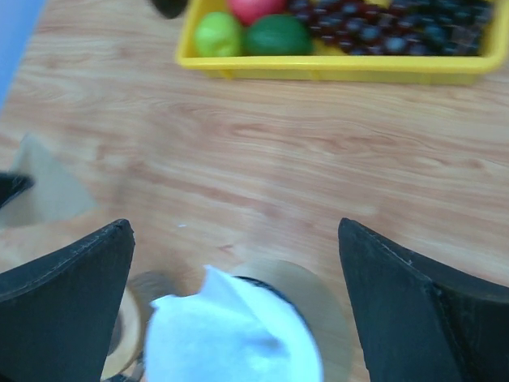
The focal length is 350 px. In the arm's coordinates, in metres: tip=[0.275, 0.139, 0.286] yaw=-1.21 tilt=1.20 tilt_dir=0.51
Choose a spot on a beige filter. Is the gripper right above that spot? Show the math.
Beige filter: at (50, 191)
Where the gripper would land: (326, 266)
Error right in the picture ≈ -0.275 m
Error up in the picture ≈ 0.081 m
Picture right, in the arm's axes = (cos(yaw), sin(yaw)) = (cos(-1.21), sin(-1.21)) = (0.353, -0.936)
Picture up, in the arm's axes = (-sin(yaw), cos(yaw)) = (0.936, 0.353)
Move = error right · picture right + error up · picture up = -0.275 · (0.353, -0.936) + 0.081 · (0.936, 0.353) = (-0.021, 0.286) m
New position = tip + move = (0.275, 0.139) + (-0.021, 0.286) = (0.254, 0.425) m
Distance to move = √((-0.021)² + 0.286²) = 0.287 m
Lined up (within 0.02 m)? 0.287 ≥ 0.02, so no
